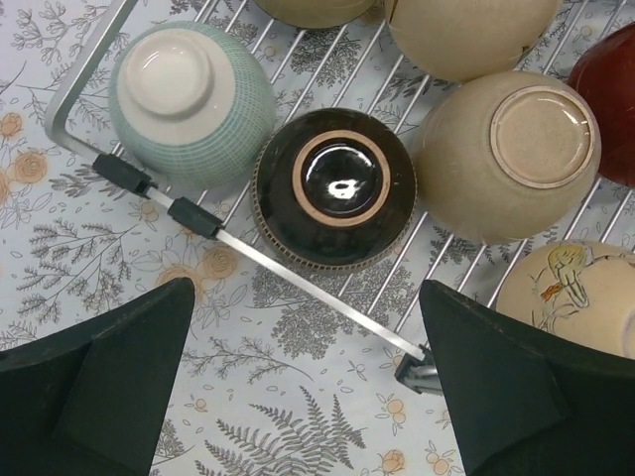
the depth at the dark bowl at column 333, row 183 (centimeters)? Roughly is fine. Its depth is about 21 cm.
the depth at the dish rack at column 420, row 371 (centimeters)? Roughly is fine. Its depth is about 24 cm.
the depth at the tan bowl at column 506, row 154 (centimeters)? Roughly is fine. Its depth is about 21 cm.
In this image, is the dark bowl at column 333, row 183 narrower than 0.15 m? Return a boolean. true
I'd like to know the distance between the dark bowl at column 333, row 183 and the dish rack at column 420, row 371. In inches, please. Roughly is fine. Somewhere around 5 in.
